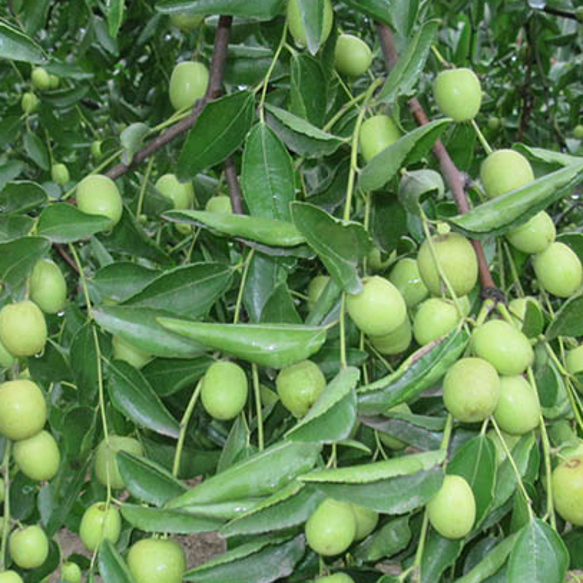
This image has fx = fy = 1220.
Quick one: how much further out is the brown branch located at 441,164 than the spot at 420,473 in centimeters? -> 6.4 cm
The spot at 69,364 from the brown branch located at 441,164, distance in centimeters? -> 18.0 cm
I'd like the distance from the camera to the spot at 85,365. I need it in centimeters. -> 52.2 cm
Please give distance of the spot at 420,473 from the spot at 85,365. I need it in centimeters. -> 17.2 cm
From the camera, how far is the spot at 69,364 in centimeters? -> 53.2 cm
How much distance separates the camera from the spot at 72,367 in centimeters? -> 52.5 cm
